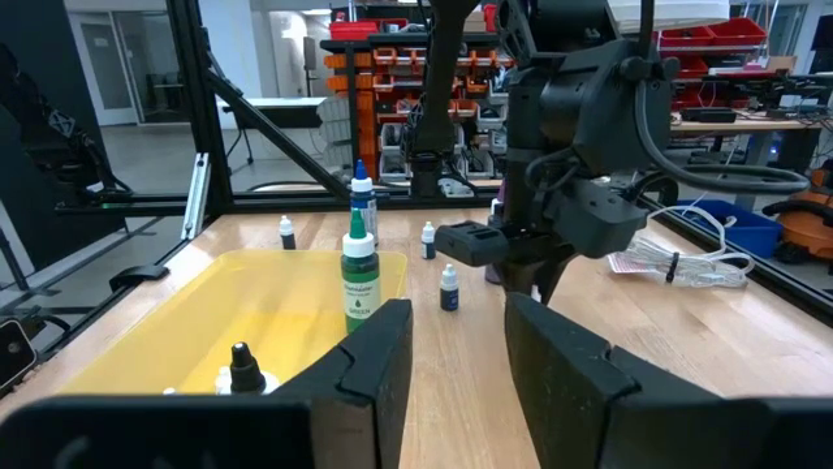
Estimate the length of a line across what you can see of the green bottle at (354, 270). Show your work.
True size ≈ 3.3 cm
Endpoints: (341, 270), (379, 270)
Apparent size = 379 - 341 = 38 px
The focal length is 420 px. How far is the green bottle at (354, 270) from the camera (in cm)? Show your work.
Distance from the camera = focal length * true size / apparent size = 420 * 3.3 / 38 = 36.5 cm
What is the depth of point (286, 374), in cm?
34.5
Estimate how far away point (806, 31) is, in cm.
366.2
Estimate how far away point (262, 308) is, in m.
0.435
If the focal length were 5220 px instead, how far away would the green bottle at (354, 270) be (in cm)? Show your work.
Distance from the camera = focal length * true size / apparent size = 5220 * 3.3 / 38 = 453.3 cm
